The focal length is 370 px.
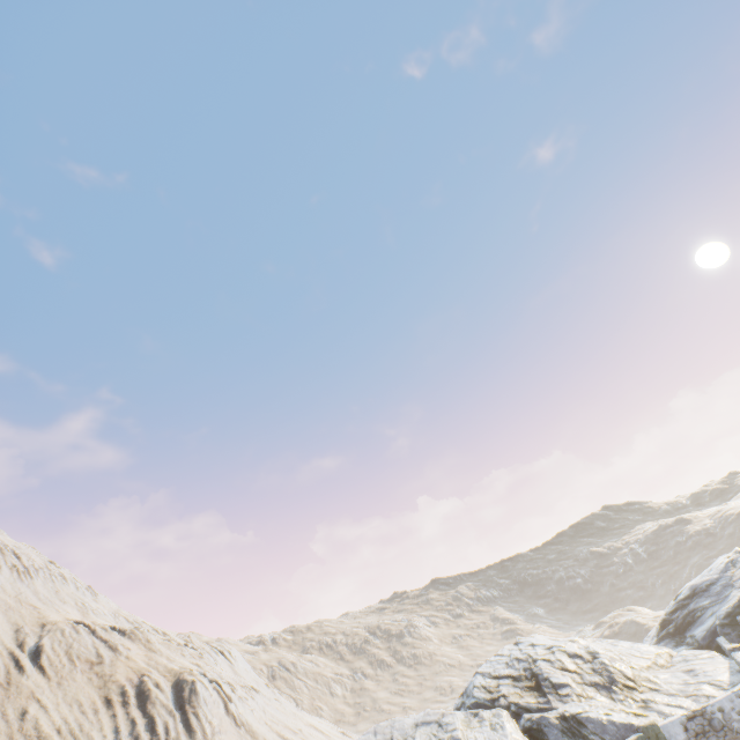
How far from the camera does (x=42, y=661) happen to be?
35094 mm

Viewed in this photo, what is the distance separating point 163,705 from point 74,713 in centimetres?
659

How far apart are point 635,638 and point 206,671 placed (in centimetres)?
7579

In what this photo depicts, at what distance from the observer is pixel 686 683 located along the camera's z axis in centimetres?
2075

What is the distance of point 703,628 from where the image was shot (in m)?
27.3

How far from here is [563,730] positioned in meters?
17.2

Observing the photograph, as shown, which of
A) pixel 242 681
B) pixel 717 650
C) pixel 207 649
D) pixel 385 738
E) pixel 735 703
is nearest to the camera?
pixel 735 703

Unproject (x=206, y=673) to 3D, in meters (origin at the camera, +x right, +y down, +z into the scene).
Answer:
(-17.05, 31.63, 38.56)

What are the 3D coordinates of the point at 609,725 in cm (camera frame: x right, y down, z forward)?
(1074, 1592, 1656)

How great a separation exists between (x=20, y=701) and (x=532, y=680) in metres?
39.9

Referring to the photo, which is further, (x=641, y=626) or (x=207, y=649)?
(x=641, y=626)

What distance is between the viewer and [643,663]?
25.4 metres

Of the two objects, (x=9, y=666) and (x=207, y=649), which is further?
(x=207, y=649)

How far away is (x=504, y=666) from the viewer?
25500mm

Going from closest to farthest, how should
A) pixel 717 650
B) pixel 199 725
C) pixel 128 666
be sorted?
pixel 717 650 → pixel 199 725 → pixel 128 666

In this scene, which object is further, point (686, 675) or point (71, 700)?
point (71, 700)

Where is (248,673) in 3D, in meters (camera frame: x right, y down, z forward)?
(-21.62, 53.78, 65.56)

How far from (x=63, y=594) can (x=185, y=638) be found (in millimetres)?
23181

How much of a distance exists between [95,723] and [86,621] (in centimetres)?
1861

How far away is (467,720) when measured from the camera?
19.0 metres

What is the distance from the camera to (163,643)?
44344mm

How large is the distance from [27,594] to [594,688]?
63.5 metres

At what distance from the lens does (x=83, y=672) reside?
35.4 metres
